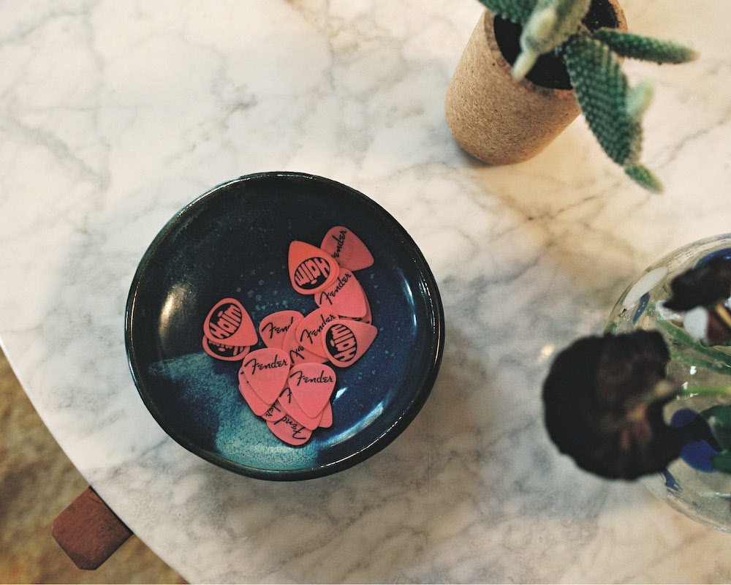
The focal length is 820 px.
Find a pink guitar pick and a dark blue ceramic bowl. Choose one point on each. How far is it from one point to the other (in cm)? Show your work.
Pink guitar pick: at (267, 372), depth: about 39.5 cm
Dark blue ceramic bowl: at (261, 280), depth: about 40.7 cm
Offset across the image: about 4.5 cm
Depth offset = 40.7 - 39.5 = 1.2 cm
Straight-line distance = sqrt(offset across the image^2 + depth offset^2) = sqrt(4.5^2 + 1.2^2) = 4.7 cm
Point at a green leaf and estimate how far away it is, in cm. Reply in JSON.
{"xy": [602, 96], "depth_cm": 30.4}
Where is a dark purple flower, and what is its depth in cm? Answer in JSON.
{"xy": [615, 405], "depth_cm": 26.8}
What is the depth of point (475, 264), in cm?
42.5
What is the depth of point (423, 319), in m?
0.38
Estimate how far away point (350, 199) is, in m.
0.38
